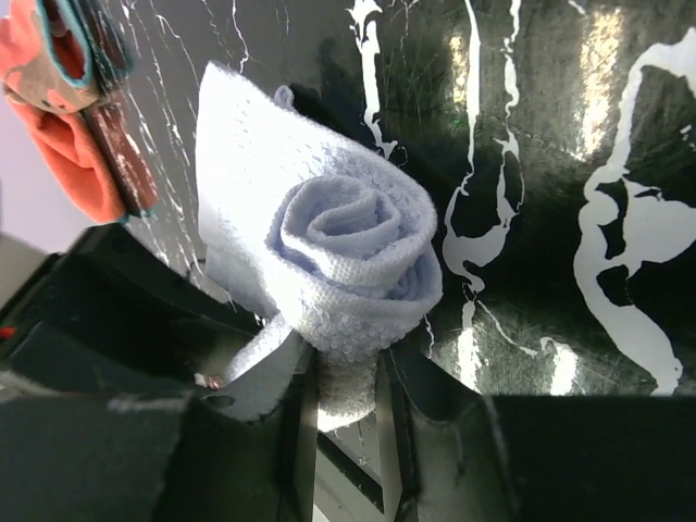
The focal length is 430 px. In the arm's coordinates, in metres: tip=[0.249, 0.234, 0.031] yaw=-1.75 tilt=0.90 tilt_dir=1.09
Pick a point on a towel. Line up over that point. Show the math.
Towel: pixel (315, 228)
Where the gripper would land: (394, 293)
Gap right in the image ≈ 0.007 m (measured in the arm's xy plane; from this camera angle, the point appears left of the landing spot)
Gap up in the image ≈ 0.047 m
Image right, in the arm's axes = (cos(yaw), sin(yaw)) = (cos(-1.75), sin(-1.75)) = (-0.178, -0.984)
Image up, in the arm's axes = (-sin(yaw), cos(yaw)) = (0.984, -0.178)
Move = gap right × image right + gap up × image up = 0.007 × (-0.178, -0.984) + 0.047 × (0.984, -0.178) = (0.045, -0.015) m
Target = tip + move = (0.249, 0.234) + (0.045, -0.015) = (0.294, 0.219) m
Distance to move = √(0.045² + (-0.015)²) = 0.047 m
Already lined up (within 0.02 m)? 0.047 ≥ 0.02, so no
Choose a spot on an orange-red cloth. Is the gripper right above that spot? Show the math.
Orange-red cloth: pixel (47, 75)
Where the gripper would land: (394, 293)
Gap right in the image ≈ -0.443 m
Gap up in the image ≈ 0.012 m
Image right, in the arm's axes = (cos(yaw), sin(yaw)) = (cos(-1.75), sin(-1.75)) = (-0.178, -0.984)
Image up, in the arm's axes = (-sin(yaw), cos(yaw)) = (0.984, -0.178)
Move = gap right × image right + gap up × image up = -0.443 × (-0.178, -0.984) + 0.012 × (0.984, -0.178) = (0.091, 0.434) m
Target = tip + move = (0.249, 0.234) + (0.091, 0.434) = (0.340, 0.668) m
Distance to move = √(0.091² + 0.434²) = 0.443 m
Lined up (within 0.02 m)? 0.443 ≥ 0.02, so no
